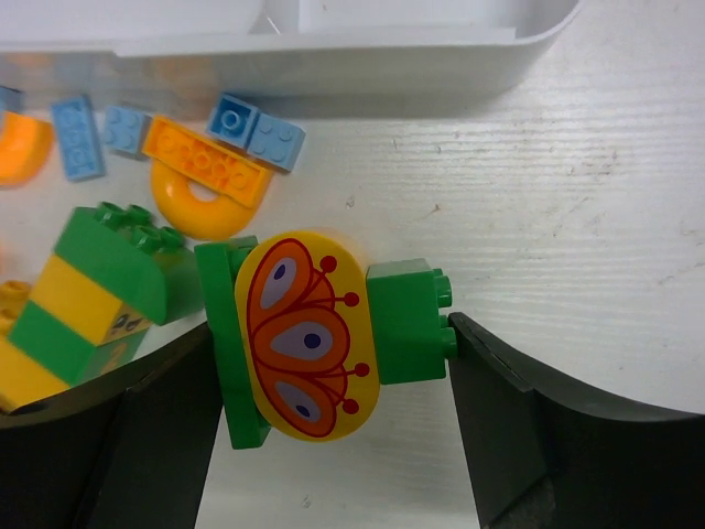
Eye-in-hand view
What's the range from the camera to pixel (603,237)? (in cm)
15.8cm.

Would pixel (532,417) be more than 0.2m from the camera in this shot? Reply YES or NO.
NO.

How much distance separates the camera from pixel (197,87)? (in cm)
15.6cm.

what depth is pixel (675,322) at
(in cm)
15.8cm.

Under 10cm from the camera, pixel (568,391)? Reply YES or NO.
YES.

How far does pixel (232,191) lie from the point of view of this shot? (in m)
0.163m.

